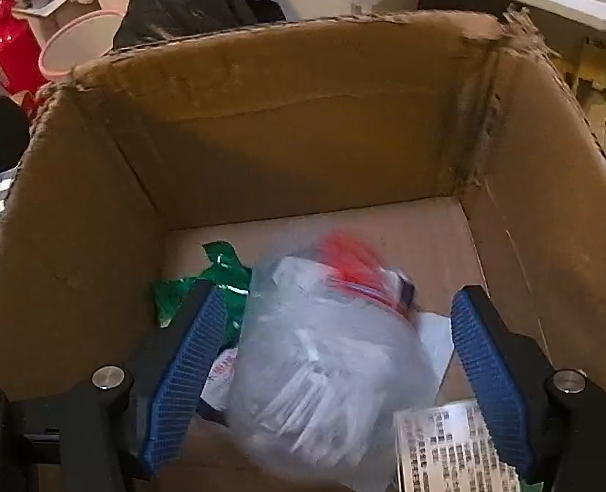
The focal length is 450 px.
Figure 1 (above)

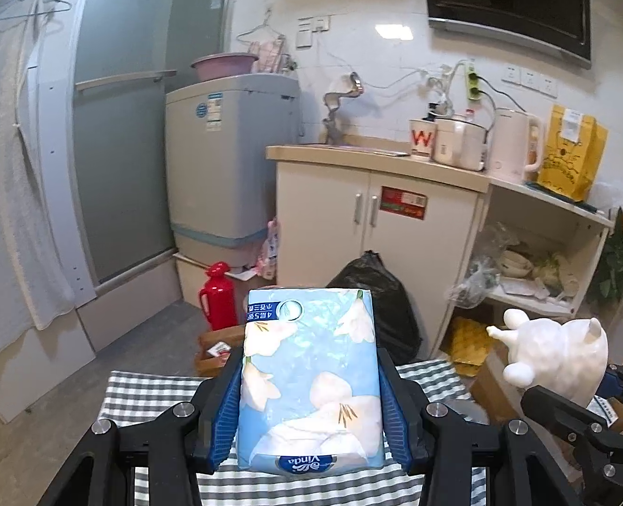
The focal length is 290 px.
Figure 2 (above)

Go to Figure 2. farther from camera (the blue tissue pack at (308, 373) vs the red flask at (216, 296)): red flask
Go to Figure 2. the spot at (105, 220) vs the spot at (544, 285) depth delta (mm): 201
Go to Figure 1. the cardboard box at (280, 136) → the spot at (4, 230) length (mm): 146
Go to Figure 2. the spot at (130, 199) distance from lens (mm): 1105
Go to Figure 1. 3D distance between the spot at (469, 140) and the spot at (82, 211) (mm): 210
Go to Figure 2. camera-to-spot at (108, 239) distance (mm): 1048
